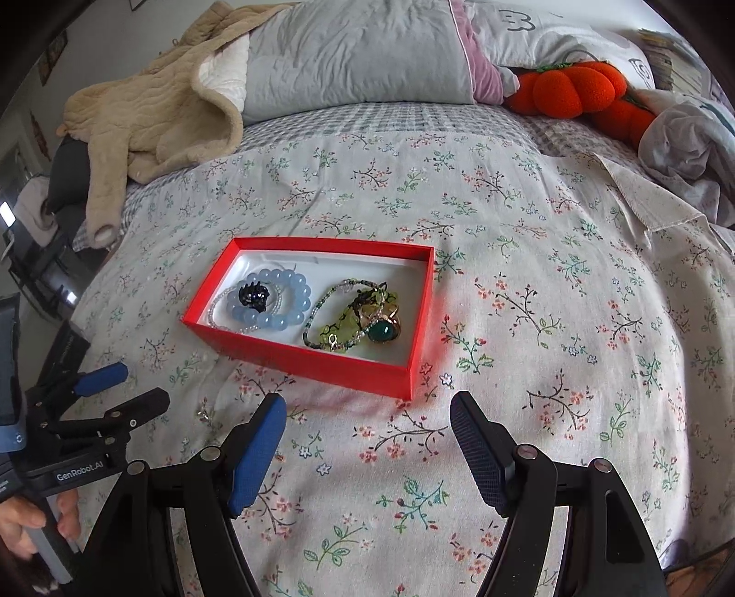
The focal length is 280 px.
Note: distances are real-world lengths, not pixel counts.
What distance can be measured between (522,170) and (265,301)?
0.359 meters

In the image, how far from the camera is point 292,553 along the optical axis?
0.439ft

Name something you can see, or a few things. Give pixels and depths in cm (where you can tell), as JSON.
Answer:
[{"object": "orange plush", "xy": [570, 87]}, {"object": "beige fleece jacket", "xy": [152, 115]}, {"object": "blue bead bracelet", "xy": [294, 299]}, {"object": "green bead necklace", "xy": [331, 331]}, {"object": "green-stone ring", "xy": [384, 332]}, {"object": "red box", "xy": [322, 363], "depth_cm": 16.7}]

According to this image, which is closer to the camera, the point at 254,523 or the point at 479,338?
the point at 254,523

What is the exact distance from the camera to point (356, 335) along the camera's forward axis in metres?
0.172

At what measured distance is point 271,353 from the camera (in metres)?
0.177

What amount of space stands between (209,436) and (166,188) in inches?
22.68

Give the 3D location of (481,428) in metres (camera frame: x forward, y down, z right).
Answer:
(0.086, 0.035, 0.038)

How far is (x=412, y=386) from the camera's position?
0.167m

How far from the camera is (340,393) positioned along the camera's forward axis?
0.643 ft

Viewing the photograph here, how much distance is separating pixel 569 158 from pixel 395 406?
1.487 feet

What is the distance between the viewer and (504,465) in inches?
2.66

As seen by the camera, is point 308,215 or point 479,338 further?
point 308,215

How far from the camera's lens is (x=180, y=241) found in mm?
372

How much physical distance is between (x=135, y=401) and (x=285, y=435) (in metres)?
0.109

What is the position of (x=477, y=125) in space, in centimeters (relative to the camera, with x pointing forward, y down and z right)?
(37.3, -34.1, 18.6)

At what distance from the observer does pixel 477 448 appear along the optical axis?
84 millimetres
